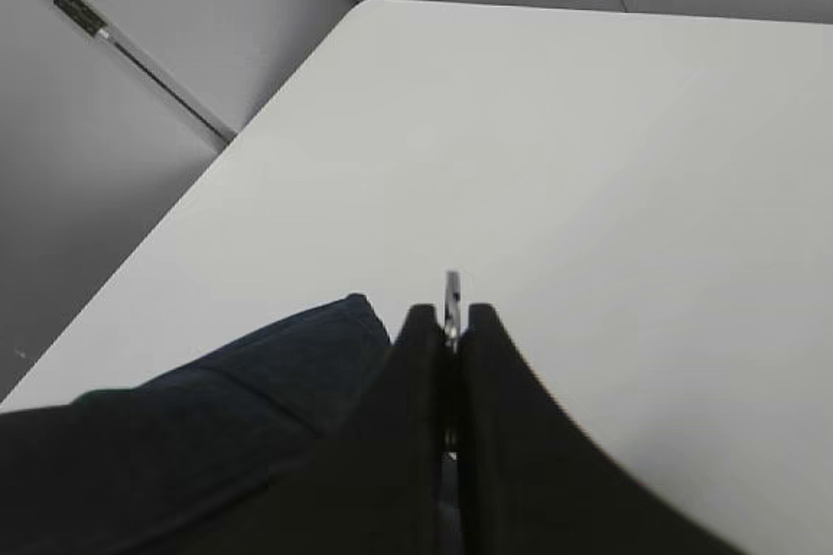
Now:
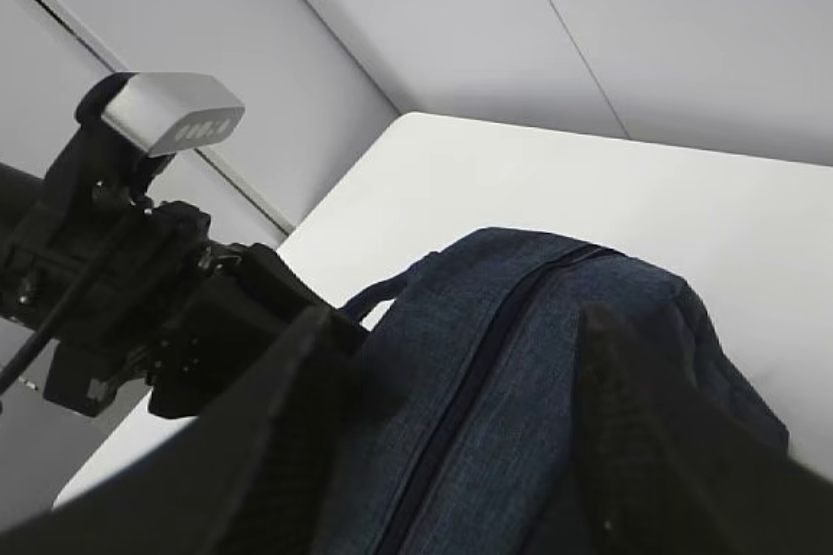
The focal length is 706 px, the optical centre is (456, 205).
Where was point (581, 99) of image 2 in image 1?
out of view
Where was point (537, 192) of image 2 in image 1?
[518, 80]
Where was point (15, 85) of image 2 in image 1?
out of view
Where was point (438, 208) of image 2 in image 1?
[399, 104]
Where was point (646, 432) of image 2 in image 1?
on the gripper
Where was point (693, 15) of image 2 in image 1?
out of view
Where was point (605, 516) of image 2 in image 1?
on the gripper
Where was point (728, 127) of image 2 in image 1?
out of view
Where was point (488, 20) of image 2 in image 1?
out of view
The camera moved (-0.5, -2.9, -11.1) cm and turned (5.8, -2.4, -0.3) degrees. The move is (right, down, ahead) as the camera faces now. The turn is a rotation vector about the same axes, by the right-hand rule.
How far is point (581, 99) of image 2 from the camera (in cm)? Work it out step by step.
Same point in image 1: out of view, so can't triangulate
Estimated depth ≈ 71.4 cm
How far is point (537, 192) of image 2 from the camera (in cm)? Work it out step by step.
Same point in image 1: (518, 80)
Lens distortion: small
Corrected for the turn = (518, 80) rotated by (-5.8, 2.4, 0.3) degrees = (547, 153)
Shift in y = 153 − 192 = -39 px
Pixels from centre = 153 − 205 = -52 px
Depth = (focal length × move down − pixels from centre × move ahead) ÷ shift = (706 × (-2.9) − (-52) × (-11.1)) ÷ (-39) = (-2047.4 − 577.2) ÷ (-39) = -2624.6 ÷ (-39) = 67.3 cm
